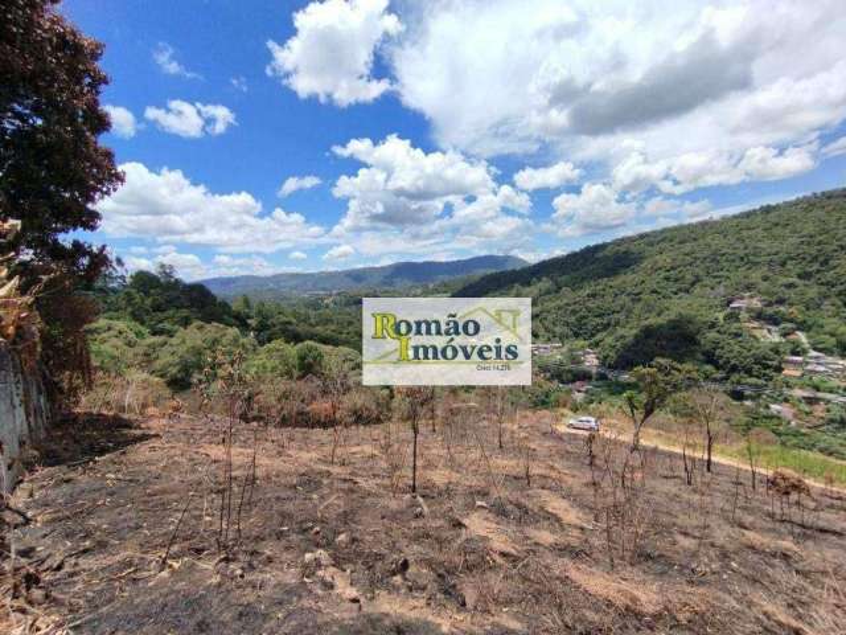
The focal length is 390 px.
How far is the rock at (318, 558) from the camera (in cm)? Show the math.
Edges: (302, 561), (334, 561)
Actual size: about 20.4 cm
Apparent size = 334 - 302 = 32 px
Depth = focal length * actual size / apparent size = 390 * 20.4 / 32 = 248.6 cm
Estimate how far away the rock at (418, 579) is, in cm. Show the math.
Edges: (404, 578), (435, 578)
Actual size: about 20.1 cm
Apparent size = 435 - 404 = 31 px
Depth = focal length * actual size / apparent size = 390 * 20.1 / 31 = 252.9 cm
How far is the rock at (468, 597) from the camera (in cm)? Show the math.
Edges: (469, 586), (469, 610)
Actual size: about 14.8 cm
Apparent size = 610 - 586 = 24 px
Depth = focal length * actual size / apparent size = 390 * 14.8 / 24 = 240.5 cm
